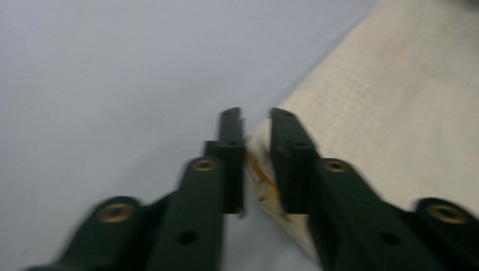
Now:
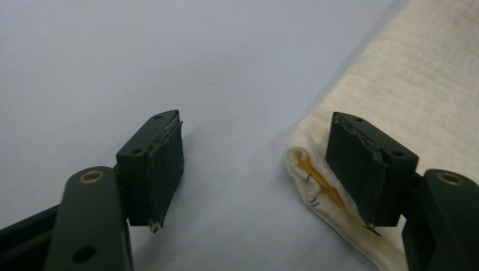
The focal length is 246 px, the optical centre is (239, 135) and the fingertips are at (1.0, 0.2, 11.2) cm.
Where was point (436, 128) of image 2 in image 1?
[361, 141]
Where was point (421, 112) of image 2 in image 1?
[355, 123]
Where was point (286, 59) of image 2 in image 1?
[244, 85]
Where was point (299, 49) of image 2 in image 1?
[255, 76]
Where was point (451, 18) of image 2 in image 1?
[376, 50]
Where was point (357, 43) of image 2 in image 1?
[303, 72]
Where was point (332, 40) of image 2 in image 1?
[283, 69]
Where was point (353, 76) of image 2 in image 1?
[301, 92]
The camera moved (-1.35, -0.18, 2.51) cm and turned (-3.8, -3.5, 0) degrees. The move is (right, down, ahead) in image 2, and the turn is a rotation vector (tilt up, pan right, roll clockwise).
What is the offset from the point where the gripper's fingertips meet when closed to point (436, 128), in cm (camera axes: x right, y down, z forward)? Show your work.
Same point in image 1: (361, 141)
Lens distortion: small
Without the rotation = (361, 141) rotated by (3.8, 3.5, 0) degrees = (380, 125)
Shift in x = 380 - 436 = -56 px
Pixels from centre = 380 - 239 = 141 px
Depth = (focal length × move right - pixels from centre × move ahead) / shift = (246 × (-1.35) - 141 × 2.51) / (-56) = (-332.1 - 353.91) / (-56) = -686.01 / (-56) = 12.3 cm
Right of the camera = (x - centre x) × depth / focal length = (436 - 239) × 12.3 / 246 = 9.9 cm
Down from the camera = (y - centre y) × depth / focal length = (128 - 135) × 12.3 / 246 = -0.4 cm
Offset = (right, down, depth) - fingertips = (9.9, -0.4, 12.3) - (1.0, 0.2, 11.2) = (8.9, -0.6, 1.1) cm
Between the fingers? no
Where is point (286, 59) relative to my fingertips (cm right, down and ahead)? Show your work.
Same point in image 1: (244, 85)
Lens distortion: small
Without the rotation = (244, 85) rotated by (3.8, 3.5, 0) degrees = (259, 68)
Shift in x = 259 - 286 = -27 px
Pixels from centre = 259 - 239 = 20 px
Depth = (focal length × move right - pixels from centre × move ahead) / shift = (246 × (-1.35) - 20 × 2.51) / (-27) = (-332.1 - 50.2) / (-27) = -382.3 / (-27) = 14.2 cm
Right of the camera = (x - centre x) × depth / focal length = (286 - 239) × 14.2 / 246 = 2.7 cm
Down from the camera = (y - centre y) × depth / focal length = (59 - 135) × 14.2 / 246 = -4.4 cm
Offset = (right, down, depth) - fingertips = (2.7, -4.4, 14.2) - (1.0, 0.2, 11.2) = (1.7, -4.6, 3.0) cm
Between the fingers? no
